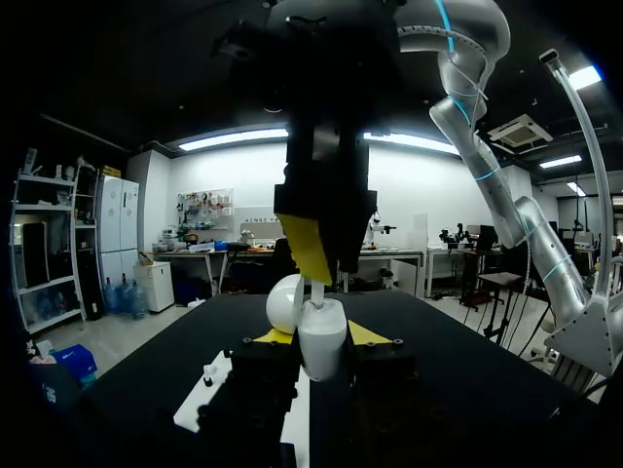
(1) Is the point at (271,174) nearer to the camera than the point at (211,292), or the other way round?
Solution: the point at (211,292)
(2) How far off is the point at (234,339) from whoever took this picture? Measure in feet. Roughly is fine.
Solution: 1 ft
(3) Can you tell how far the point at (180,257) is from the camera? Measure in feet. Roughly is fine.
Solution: 9 ft
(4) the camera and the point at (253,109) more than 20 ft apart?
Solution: nope
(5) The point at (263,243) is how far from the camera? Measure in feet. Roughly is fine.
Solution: 10 ft
